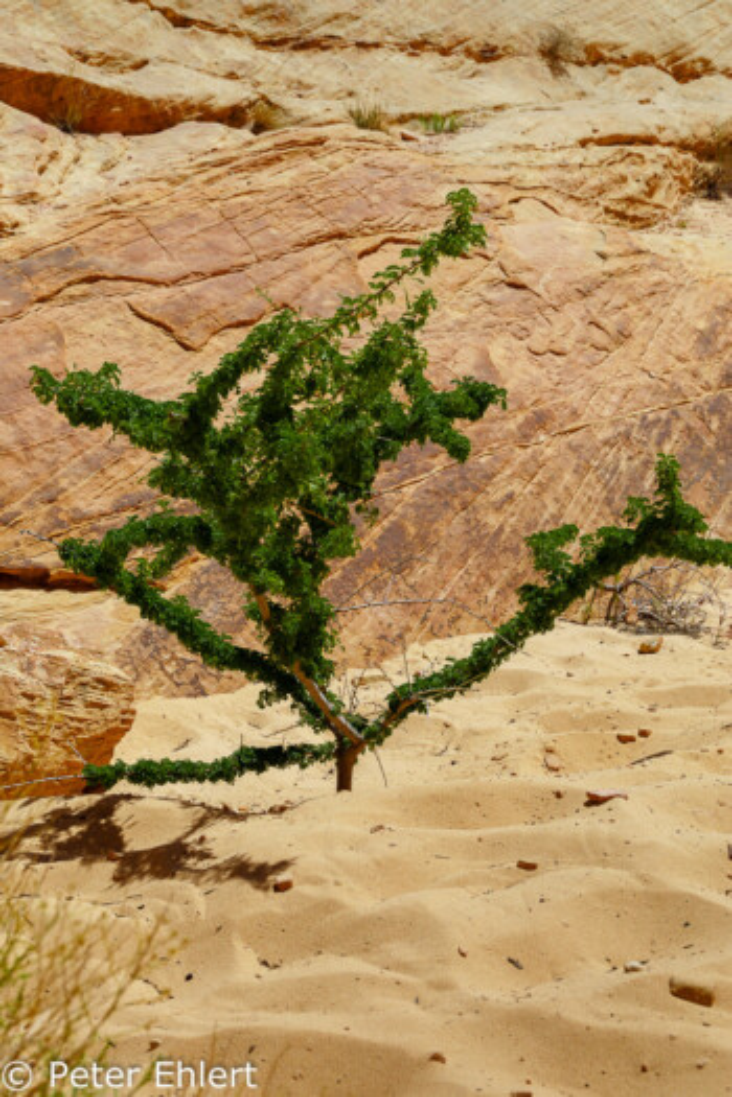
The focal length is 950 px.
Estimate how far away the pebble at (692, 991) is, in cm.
229.1
